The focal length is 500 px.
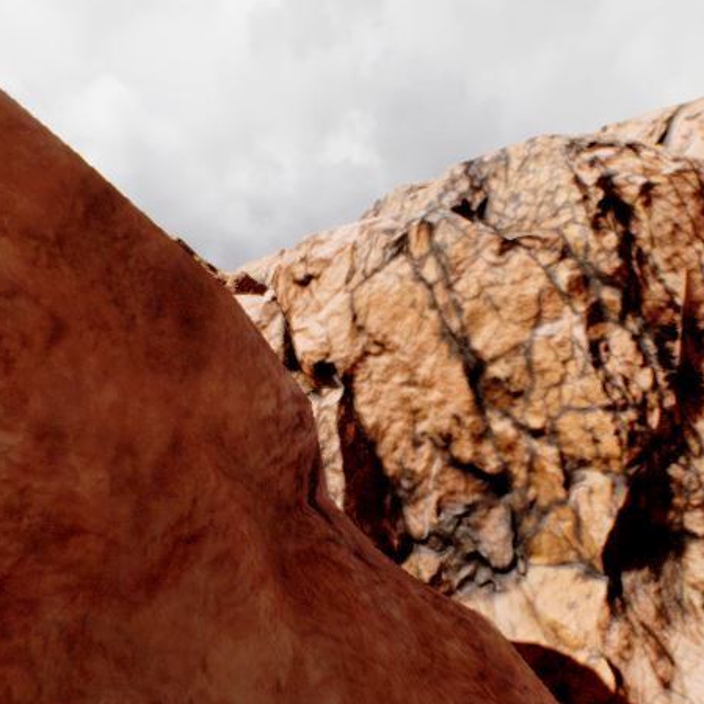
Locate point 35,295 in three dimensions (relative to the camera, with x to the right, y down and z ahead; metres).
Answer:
(-1.12, -0.19, 1.84)

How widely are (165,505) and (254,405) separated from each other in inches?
36.6

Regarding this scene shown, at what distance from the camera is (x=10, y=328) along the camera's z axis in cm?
171

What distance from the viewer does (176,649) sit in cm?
186

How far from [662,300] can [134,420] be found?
68.5ft

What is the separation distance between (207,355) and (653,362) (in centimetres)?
1885

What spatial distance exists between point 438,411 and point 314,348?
21.1 ft

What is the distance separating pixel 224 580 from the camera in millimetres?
2182

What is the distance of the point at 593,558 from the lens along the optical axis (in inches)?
640

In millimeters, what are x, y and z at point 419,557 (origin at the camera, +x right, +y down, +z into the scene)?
(2700, 8219, 19214)

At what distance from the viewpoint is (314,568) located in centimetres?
295

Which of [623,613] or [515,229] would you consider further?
[515,229]

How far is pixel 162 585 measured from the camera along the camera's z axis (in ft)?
6.49

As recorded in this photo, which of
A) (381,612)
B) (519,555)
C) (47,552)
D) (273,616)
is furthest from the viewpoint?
(519,555)

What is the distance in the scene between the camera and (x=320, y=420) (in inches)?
835

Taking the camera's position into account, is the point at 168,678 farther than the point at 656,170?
No

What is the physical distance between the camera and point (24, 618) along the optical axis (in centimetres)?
144

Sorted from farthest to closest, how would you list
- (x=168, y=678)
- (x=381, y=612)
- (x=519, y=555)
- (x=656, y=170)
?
(x=656, y=170)
(x=519, y=555)
(x=381, y=612)
(x=168, y=678)

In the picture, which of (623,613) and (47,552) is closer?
(47,552)

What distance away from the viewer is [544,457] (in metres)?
17.6

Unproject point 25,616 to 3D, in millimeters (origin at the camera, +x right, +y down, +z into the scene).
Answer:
(-955, 783, 1444)

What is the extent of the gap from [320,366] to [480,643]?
1873 cm

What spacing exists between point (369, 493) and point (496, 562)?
563 centimetres
